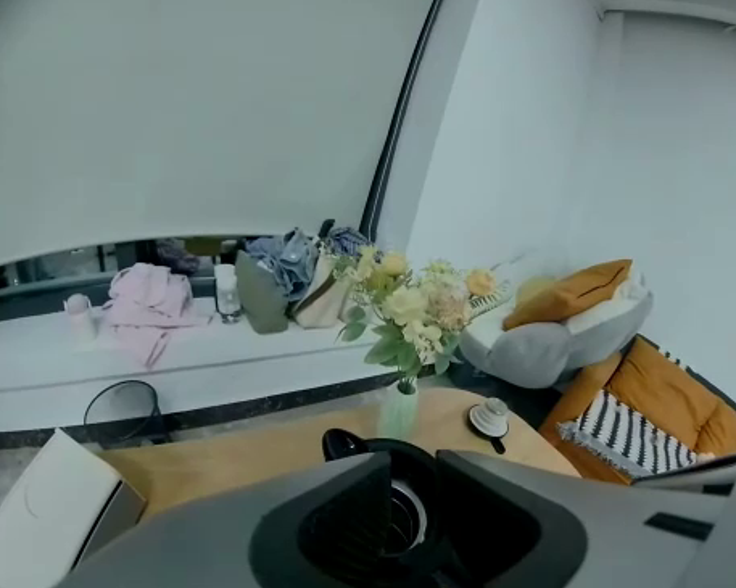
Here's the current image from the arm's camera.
what depth is the spot located at (342, 442) at approx. 15.2 centimetres
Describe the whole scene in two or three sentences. A wooden table stands in a pale-walled room, with a vase of yellow and cream flowers on it and a dark gripper in the foreground. Behind it, a white ledge under the window holds a pink cloth, bottles and some blue fabric. To the right are grey and orange cushions and an orange seat with a black and white striped textile on it.
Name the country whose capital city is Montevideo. Uruguay
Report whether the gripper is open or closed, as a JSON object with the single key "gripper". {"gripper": "open"}
Estimate depth: the point at (503, 250). approx. 108.5 centimetres
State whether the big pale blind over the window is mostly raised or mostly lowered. Mostly lowered
From this vantage point, how far off is the point at (318, 447)? approx. 32.9 centimetres
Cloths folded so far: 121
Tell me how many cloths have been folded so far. 121 cloths have been folded so far.
